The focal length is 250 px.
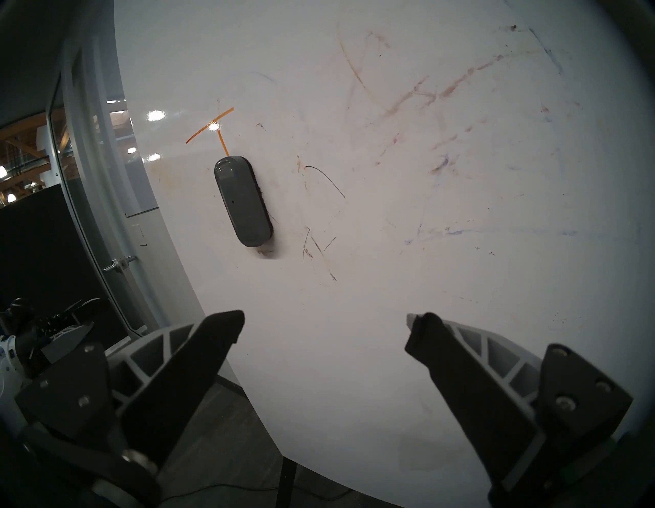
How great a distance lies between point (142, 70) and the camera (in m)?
0.356

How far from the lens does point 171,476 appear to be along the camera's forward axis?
102.4cm

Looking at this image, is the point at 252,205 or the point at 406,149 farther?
the point at 252,205

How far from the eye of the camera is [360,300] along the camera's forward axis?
32.3 centimetres

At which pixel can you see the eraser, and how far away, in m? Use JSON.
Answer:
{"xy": [243, 201], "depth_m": 0.322}

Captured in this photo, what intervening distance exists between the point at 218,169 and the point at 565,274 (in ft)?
1.323

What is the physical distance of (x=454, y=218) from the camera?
8.88 inches

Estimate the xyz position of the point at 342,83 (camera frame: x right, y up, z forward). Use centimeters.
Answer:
(1.7, 15.8, 22.6)

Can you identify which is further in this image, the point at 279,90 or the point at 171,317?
the point at 171,317

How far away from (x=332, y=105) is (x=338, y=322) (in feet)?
0.912

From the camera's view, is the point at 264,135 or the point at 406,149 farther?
the point at 264,135

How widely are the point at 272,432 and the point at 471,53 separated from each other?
3.150 feet

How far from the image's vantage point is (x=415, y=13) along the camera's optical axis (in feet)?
0.553

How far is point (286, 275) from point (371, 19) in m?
0.321

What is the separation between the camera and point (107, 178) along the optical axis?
1.270 metres

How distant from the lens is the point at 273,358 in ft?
1.650

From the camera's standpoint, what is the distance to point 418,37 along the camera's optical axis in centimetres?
17.7

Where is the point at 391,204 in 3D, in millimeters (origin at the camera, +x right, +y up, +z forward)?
(68, 46, 251)
